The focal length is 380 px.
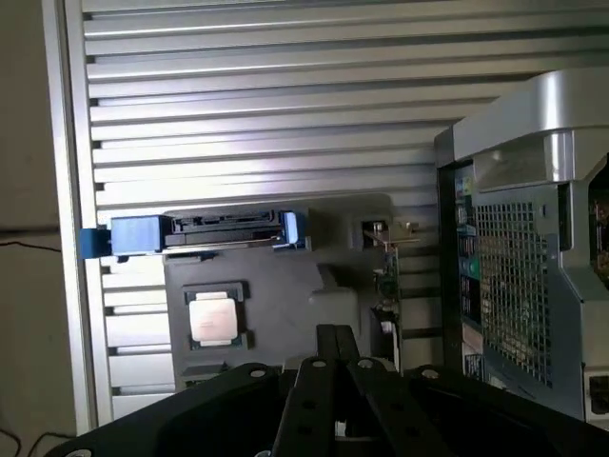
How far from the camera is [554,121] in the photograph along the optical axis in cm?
18.8

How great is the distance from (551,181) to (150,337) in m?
0.35

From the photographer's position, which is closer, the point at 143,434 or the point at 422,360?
the point at 143,434

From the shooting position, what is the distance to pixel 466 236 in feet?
1.05

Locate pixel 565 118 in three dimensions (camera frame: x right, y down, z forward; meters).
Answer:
(0.132, -0.058, 0.186)

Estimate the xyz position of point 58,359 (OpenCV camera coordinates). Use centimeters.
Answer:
(-79.7, 41.1, 120.3)

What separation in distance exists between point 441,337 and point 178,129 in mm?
322

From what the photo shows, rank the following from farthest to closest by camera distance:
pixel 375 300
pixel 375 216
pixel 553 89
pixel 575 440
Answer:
pixel 375 300 > pixel 375 216 > pixel 553 89 > pixel 575 440

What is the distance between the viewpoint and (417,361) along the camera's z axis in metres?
0.36

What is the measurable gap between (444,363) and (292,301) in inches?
6.13

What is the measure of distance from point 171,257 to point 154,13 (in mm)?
233

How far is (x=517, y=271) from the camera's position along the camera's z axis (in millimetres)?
246

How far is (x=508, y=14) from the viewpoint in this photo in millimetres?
353

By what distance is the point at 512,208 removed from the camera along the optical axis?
24.7 centimetres

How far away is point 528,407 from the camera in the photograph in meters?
0.09

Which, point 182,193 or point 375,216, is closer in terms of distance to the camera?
point 375,216

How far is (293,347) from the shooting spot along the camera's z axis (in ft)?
1.16

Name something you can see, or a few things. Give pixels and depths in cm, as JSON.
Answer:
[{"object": "case wall", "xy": [513, 248], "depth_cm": 24.9}, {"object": "blue-framed hard drive", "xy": [206, 233], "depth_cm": 20.2}, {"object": "cpu", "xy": [211, 316], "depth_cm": 33.9}]
